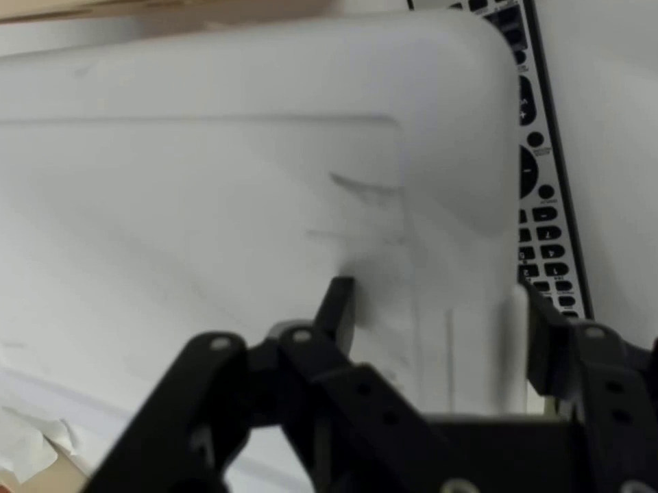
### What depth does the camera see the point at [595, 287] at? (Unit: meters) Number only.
0.27

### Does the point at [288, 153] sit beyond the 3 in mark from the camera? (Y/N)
Y

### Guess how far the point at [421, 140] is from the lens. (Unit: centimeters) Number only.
12

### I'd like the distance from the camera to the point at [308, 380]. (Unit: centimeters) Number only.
11

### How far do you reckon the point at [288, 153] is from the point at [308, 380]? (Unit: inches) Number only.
3

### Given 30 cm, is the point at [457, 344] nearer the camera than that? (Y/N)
Y

